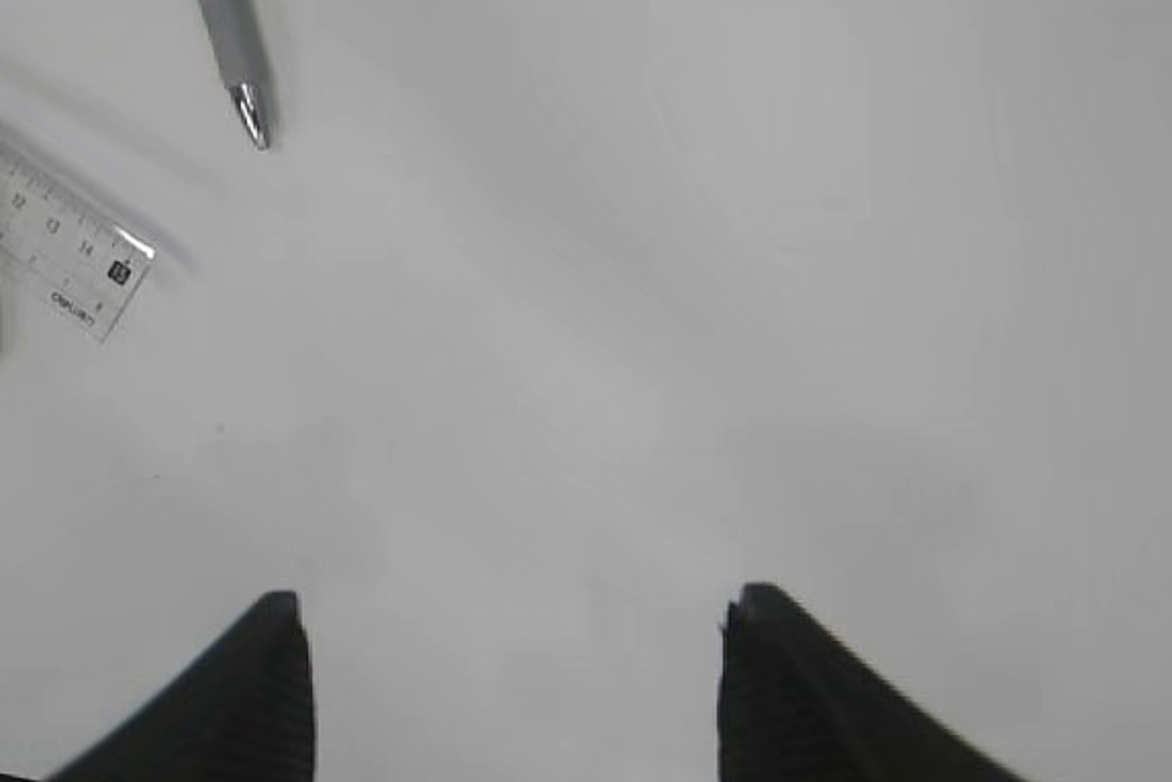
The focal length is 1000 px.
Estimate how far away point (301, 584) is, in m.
0.296
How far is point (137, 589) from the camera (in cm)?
29.5
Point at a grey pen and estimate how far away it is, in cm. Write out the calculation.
Location: (235, 45)
Endpoints: (214, 55), (263, 40)
Apparent size = sqrt((263 - 214)^2 + (55 - 40)^2) = 51 px
Physical size ≈ 1.3 cm
Distance = focal length * physical size / apparent size = 1000 * 1.3 / 51 = 25.5 cm
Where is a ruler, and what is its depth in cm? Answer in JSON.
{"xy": [50, 239], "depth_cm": 25.4}
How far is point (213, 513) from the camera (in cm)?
29.0
